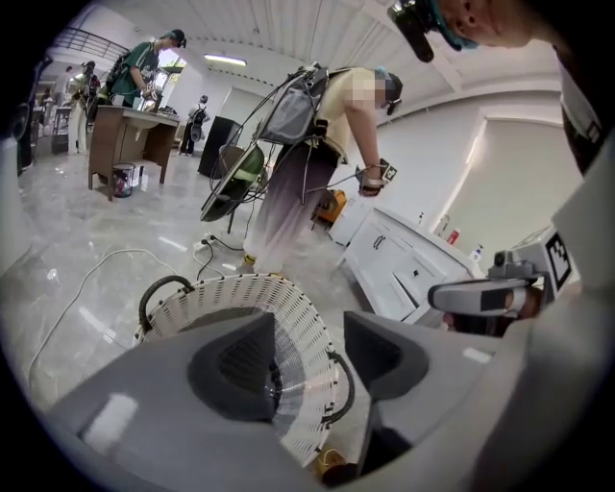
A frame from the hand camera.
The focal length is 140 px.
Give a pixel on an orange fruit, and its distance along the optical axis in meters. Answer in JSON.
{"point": null, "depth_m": null}
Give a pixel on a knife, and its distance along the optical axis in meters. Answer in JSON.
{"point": null, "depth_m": null}
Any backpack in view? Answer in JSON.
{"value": true}
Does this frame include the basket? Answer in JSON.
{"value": true}
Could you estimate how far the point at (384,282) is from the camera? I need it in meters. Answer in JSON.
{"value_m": 0.910}
